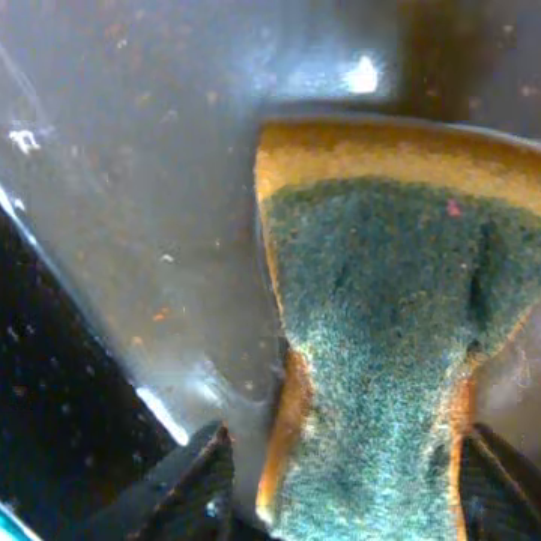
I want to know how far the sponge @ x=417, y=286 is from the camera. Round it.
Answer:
About 8 centimetres.
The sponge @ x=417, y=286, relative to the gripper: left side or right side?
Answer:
Right.
